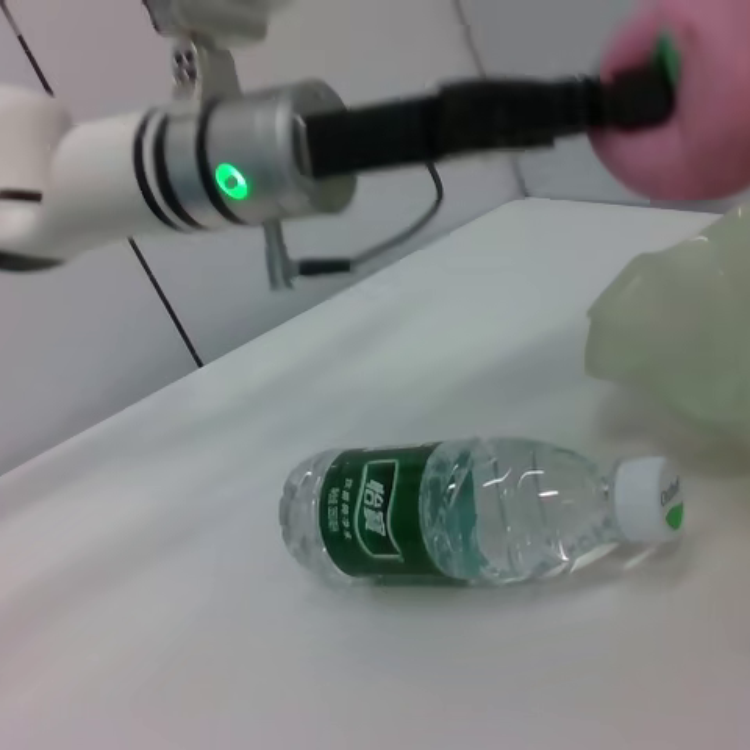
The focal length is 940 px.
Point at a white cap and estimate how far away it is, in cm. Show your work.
Pixel: (647, 500)
Edges: (648, 458), (648, 542)
Size in the image = 542 - 458 = 84 px
Real size: about 3.2 cm
Distance from the camera = focal length * real size / size in the image = 940 * 3.2 / 84 = 35.8 cm
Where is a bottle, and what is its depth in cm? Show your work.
Pixel: (499, 511)
Edges: (280, 512), (682, 512)
Size in the image = 682 - 280 = 402 px
Real size: about 17.7 cm
Distance from the camera = focal length * real size / size in the image = 940 * 17.7 / 402 = 41.4 cm
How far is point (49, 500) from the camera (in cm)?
69.1
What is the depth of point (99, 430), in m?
0.79
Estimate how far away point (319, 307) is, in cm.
85.4
